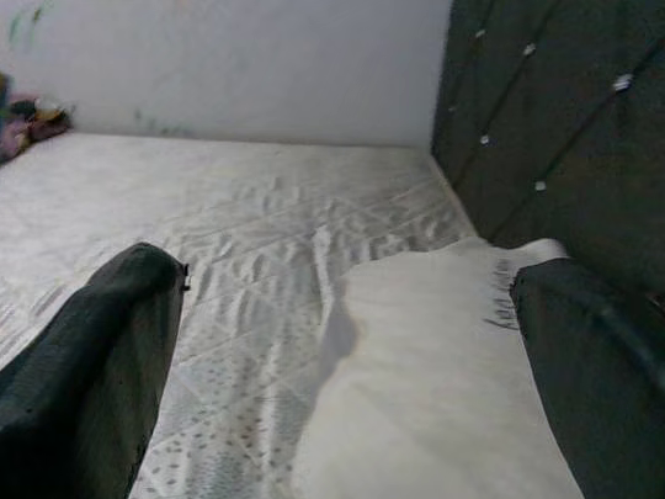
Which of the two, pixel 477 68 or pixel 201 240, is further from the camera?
pixel 477 68

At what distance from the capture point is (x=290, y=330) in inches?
28.01

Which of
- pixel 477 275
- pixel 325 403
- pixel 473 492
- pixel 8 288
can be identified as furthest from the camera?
pixel 8 288

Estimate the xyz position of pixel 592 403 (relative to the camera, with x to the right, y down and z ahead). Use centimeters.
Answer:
(3.9, 2.3, 7.8)

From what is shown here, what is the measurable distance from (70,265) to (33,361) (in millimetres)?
853

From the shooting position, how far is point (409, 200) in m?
1.109

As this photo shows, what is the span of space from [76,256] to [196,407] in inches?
16.34

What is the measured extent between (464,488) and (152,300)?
31.4 centimetres

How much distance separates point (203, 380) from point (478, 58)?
0.816 m

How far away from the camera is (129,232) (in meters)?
0.925

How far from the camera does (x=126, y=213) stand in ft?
3.247

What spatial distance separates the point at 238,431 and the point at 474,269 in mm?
319

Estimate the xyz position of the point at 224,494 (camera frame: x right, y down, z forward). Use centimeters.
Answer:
(-10.5, 24.0, 48.7)

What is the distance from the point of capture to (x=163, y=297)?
0.084 metres

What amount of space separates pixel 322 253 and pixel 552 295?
811 millimetres

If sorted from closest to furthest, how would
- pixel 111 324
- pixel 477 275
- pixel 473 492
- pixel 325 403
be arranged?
pixel 111 324 < pixel 473 492 < pixel 325 403 < pixel 477 275

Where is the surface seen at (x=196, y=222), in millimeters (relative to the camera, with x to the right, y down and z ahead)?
(-264, -52, 970)

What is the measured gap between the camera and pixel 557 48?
2.330ft

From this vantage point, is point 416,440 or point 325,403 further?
point 325,403

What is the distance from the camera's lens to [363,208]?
3.488 feet

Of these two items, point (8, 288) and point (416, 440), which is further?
point (8, 288)

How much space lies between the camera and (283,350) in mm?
674

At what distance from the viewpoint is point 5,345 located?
2.110ft
